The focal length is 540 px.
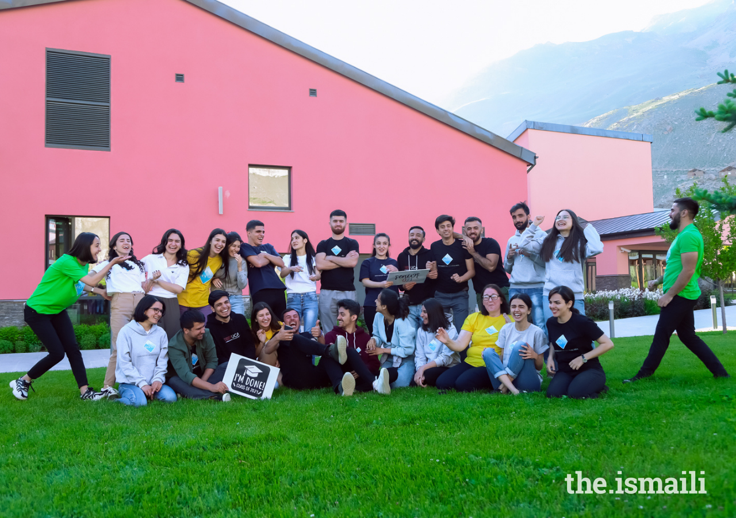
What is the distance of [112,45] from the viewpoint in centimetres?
1327

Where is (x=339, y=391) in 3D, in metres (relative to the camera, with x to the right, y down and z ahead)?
(-0.35, 1.64, 6.62)

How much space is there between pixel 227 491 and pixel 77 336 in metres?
10.7

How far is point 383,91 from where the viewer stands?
15328 mm

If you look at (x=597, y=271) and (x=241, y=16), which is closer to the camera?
(x=241, y=16)

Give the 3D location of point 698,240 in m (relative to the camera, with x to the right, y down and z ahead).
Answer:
(3.75, -0.21, 6.09)

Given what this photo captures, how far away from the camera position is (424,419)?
499 cm

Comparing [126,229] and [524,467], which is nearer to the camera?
[524,467]

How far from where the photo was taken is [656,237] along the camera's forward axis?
22.0 m

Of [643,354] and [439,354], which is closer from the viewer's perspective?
[439,354]

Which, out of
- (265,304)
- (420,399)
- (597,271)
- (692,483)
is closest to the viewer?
(692,483)

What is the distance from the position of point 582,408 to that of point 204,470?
11.2 feet

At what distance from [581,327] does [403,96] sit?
11081 millimetres

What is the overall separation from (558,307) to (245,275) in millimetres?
4263

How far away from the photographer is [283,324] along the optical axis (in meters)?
7.06

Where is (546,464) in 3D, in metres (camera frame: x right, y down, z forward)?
(1.19, 1.37, 3.57)

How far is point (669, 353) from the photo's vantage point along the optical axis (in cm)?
929

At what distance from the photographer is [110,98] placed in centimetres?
1322

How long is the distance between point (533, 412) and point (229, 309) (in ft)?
12.9

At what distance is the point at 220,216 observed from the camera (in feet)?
45.3

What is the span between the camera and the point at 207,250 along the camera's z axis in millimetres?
7398

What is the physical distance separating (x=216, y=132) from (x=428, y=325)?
935 cm

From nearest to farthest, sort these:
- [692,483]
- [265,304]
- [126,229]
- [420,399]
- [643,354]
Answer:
[692,483], [420,399], [265,304], [643,354], [126,229]
